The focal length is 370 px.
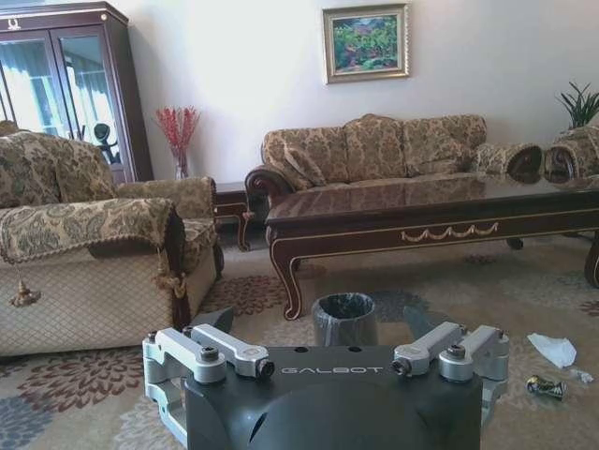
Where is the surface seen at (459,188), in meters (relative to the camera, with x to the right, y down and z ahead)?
(0.866, -0.226, 2.016)

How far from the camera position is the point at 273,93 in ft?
11.511

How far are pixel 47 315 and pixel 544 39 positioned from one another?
4.417 meters

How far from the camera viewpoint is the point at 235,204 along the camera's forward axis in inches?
114.70

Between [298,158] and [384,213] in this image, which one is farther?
[298,158]

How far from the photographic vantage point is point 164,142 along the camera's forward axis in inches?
140.82

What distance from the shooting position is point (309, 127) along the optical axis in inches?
141.18

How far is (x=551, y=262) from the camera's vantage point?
7.204 feet

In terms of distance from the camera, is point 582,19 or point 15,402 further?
point 582,19

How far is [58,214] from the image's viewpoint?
1.341 metres

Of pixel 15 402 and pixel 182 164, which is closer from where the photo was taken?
pixel 15 402

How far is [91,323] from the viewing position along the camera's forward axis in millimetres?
1523

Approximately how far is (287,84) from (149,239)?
2.627 metres

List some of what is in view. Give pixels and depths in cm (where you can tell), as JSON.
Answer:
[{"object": "wrapper", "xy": [546, 387], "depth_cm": 111.3}, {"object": "table", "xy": [430, 220], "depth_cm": 168.7}, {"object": "bin", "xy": [343, 320]}, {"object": "white paper", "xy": [553, 350], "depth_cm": 131.2}]

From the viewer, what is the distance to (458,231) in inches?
67.10

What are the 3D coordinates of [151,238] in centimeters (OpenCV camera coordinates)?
(-54.0, 3.0, 132.5)

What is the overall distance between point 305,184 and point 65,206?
5.927ft

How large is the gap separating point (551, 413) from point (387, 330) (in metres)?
0.658
